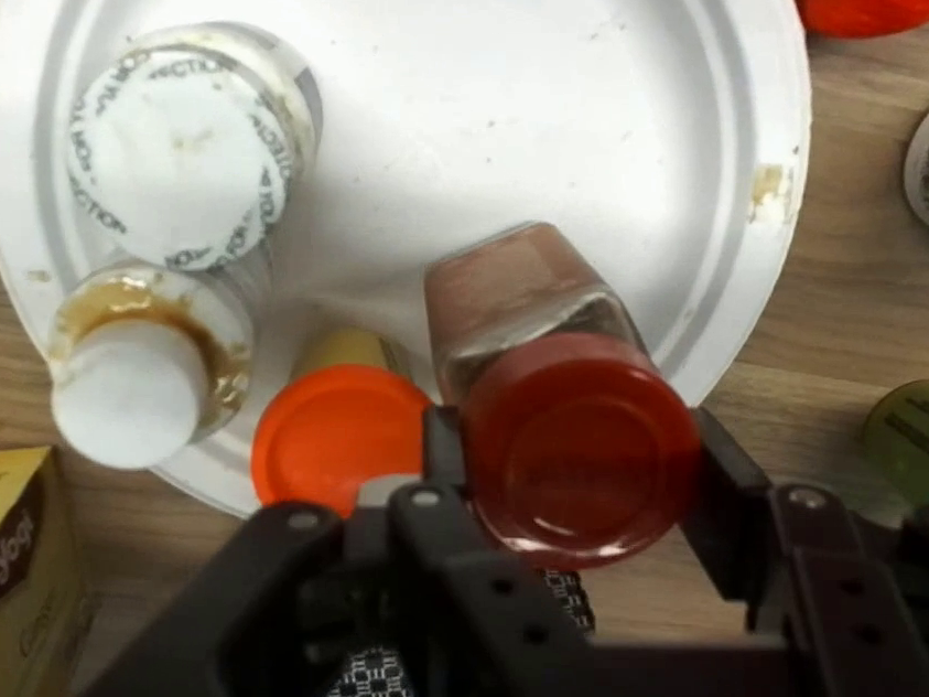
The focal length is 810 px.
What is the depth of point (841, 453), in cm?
28.1
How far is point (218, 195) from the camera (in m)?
0.147
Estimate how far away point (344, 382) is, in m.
0.197
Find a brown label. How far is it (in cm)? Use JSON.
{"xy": [3, 564], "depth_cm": 21.7}
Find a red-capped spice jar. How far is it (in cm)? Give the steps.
Pixel: (581, 442)
Edges: (558, 333), (604, 563)
Span in the image = sqrt((604 - 558)^2 + (563 - 333)^2) = 235 px
True span ≈ 4.5 cm
Depth = focal length * true span / span in the image = 810 * 4.5 / 235 = 15.5 cm
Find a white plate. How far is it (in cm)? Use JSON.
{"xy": [566, 84], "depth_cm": 22.3}
